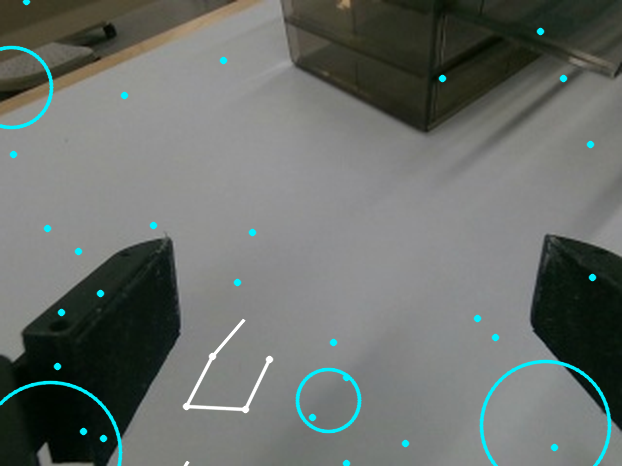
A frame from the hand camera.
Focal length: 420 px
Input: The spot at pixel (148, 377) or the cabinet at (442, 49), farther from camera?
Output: I'd go with the cabinet at (442, 49).
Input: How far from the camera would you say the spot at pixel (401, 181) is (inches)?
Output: Roughly 8.9 in.
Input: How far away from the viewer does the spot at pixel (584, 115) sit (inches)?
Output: It's 9.6 in away.
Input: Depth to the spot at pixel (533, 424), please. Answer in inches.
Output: Close to 5.6 in.
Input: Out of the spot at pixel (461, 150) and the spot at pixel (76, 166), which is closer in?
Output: Closer: the spot at pixel (461, 150)
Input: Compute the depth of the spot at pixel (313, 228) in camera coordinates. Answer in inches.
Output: Its depth is about 8.4 in.
